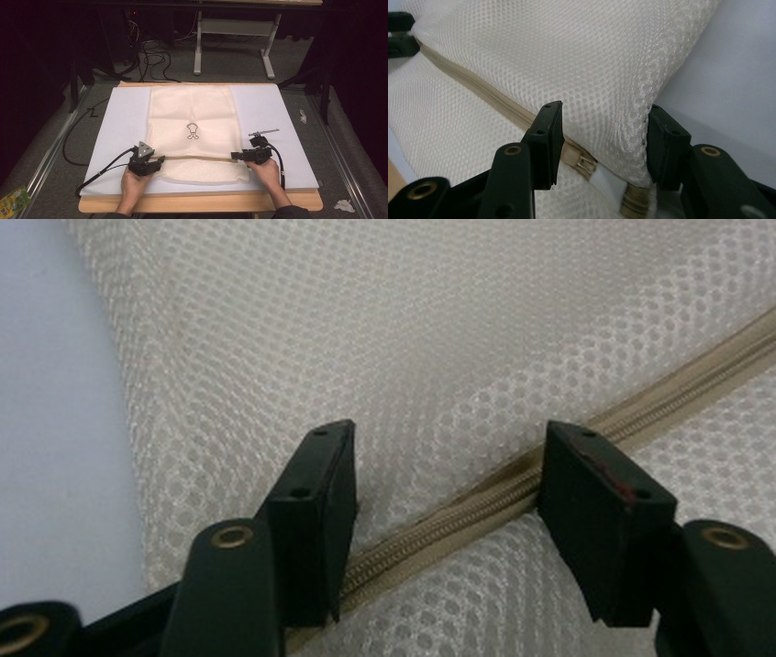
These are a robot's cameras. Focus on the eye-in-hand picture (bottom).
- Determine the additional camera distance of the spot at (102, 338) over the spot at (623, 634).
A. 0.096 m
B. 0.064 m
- B
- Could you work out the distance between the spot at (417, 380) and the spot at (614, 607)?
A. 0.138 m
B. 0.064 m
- B
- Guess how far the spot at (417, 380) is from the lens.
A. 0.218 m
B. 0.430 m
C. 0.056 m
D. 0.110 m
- D
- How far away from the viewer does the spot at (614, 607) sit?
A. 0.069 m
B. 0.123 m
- A
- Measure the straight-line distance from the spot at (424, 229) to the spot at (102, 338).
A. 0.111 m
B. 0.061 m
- A
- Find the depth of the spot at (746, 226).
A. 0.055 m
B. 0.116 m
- B
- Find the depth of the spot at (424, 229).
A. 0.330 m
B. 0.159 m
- B
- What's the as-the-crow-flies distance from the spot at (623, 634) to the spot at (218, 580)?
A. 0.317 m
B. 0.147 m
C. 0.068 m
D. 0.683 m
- C
